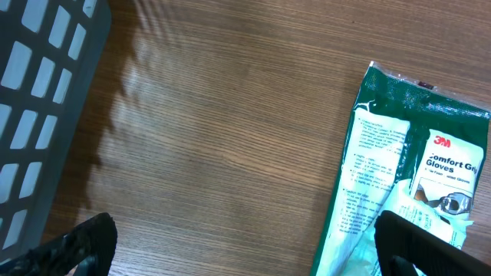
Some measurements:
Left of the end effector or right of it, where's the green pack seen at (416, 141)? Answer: Right.
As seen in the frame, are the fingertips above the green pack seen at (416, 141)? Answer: No.
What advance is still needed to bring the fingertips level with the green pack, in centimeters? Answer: About 13.5 cm.
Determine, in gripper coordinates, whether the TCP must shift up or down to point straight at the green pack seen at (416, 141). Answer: Down.
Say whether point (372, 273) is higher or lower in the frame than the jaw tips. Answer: Lower.
